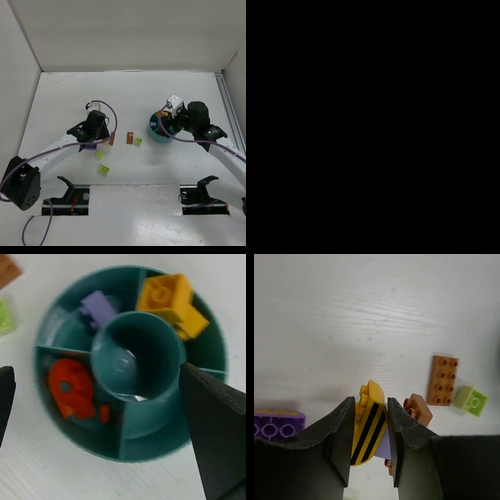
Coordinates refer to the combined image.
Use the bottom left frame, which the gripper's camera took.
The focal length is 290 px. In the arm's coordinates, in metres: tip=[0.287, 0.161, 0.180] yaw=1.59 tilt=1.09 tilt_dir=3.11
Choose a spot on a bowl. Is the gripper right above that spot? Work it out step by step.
Bowl: pixel (156, 440)
Going straight down, the gripper lands at: (93, 376)
Offset right in the image ~ 0.053 m
Offset up in the image ~ -0.048 m
Image right, in the arm's axes = (cos(yaw), sin(yaw)) = (cos(1.59), sin(1.59)) = (-0.019, 1.000)
Image up, in the arm's axes = (-sin(yaw), cos(yaw)) = (-1.000, -0.019)
Move = offset right * image right + offset up * image up = 0.053 * (-0.019, 1.000) + (-0.048) * (-1.000, -0.019) = (0.047, 0.054) m
New position = tip + move = (0.287, 0.161) + (0.047, 0.054) = (0.334, 0.215) m
Distance to move = sqrt(0.047**2 + 0.054**2) = 0.072 m
Lined up (within 0.02 m)? 0.072 >= 0.02, so no
